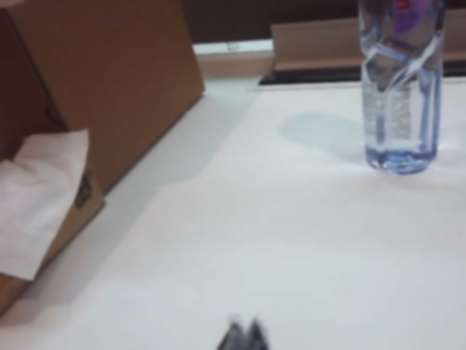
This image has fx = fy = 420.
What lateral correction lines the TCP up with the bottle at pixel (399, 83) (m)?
right by 0.089 metres
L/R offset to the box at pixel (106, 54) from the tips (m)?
left by 0.163 metres
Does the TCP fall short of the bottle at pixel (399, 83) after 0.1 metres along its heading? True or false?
true
